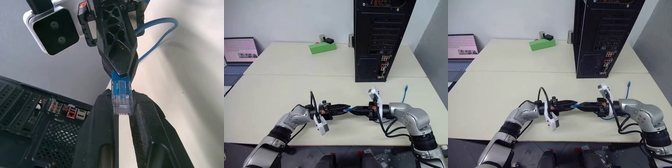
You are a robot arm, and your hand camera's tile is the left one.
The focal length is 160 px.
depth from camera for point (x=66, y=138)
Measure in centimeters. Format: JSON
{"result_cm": 30.5}
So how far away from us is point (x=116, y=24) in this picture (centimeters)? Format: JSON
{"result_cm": 11.4}
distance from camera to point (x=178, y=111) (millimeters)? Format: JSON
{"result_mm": 190}
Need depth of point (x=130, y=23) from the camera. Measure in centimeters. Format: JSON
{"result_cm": 11.8}
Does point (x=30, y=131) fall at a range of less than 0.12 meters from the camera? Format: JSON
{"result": false}
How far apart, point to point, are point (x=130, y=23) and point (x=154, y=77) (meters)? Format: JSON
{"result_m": 0.181}
